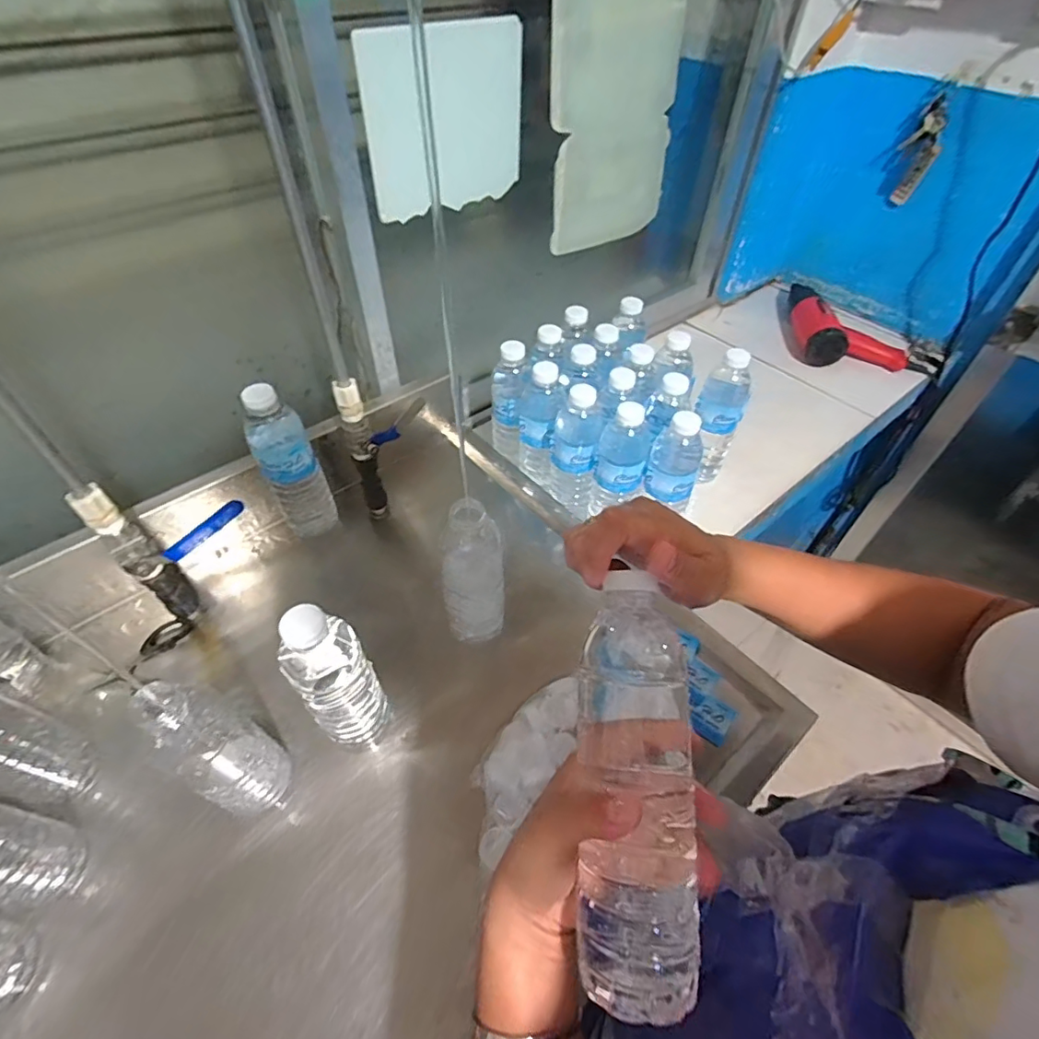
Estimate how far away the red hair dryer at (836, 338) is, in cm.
102.0
